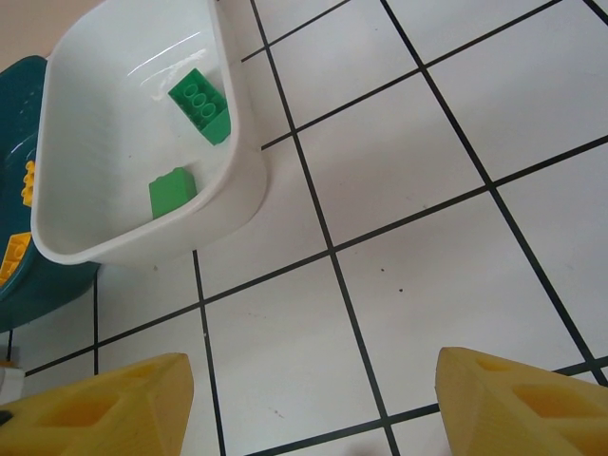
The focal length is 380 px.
<question>quick q: the white container at column 243, row 181 under 93 mm from the cam? Return a boolean.</question>
<answer>False</answer>
<question>What's the depth of the surface at column 294, row 337 in this frame?</question>
<answer>228 mm.</answer>
<question>dist the surface at column 561, row 261 to the white container at column 243, row 181?</question>
<answer>178 mm.</answer>
<question>From where the camera sits, does the surface at column 255, row 408 lie nearer than the surface at column 561, row 261? Return a boolean.</question>
<answer>False</answer>
<question>Is the surface at column 166, row 249 farther from the camera than the surface at column 280, row 13? Return a boolean.</question>
<answer>False</answer>
<question>Give the depth of the surface at column 275, row 266 relative to the camera.</question>
<answer>249 mm.</answer>
<question>What is the depth value of the surface at column 275, row 113?</question>
<answer>294 mm.</answer>
